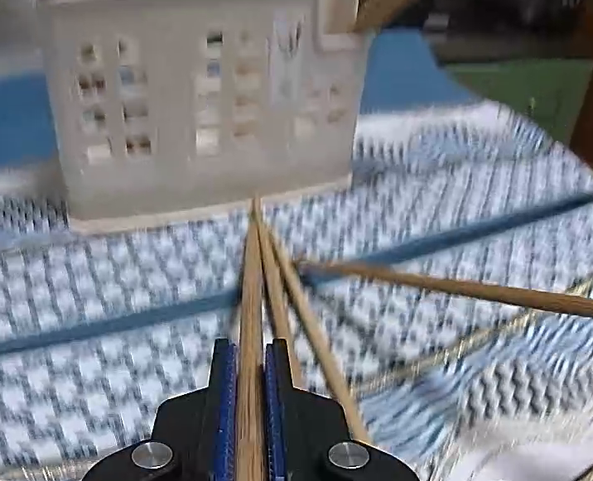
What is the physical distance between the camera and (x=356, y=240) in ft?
1.006

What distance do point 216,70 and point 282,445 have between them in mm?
215

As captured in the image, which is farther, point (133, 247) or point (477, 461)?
point (133, 247)

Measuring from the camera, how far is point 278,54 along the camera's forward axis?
0.863ft

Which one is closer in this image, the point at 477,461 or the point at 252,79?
the point at 477,461

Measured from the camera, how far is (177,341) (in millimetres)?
236

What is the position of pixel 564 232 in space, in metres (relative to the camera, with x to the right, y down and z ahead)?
(0.200, -0.005, 0.344)

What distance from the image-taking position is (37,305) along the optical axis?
0.778ft

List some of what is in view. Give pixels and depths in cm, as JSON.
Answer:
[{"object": "utensil holder", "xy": [204, 104], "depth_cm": 26.5}]

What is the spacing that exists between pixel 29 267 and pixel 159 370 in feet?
0.334

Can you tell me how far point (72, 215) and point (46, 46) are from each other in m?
0.107

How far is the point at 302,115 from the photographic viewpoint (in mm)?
299

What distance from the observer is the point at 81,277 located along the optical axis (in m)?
0.257

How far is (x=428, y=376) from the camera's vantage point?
0.780ft

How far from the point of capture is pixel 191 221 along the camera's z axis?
0.305 metres

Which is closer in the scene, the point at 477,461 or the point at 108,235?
the point at 477,461

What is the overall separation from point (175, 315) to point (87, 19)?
0.152 m

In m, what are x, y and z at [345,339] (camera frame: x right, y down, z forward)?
(0.025, 0.049, 0.250)
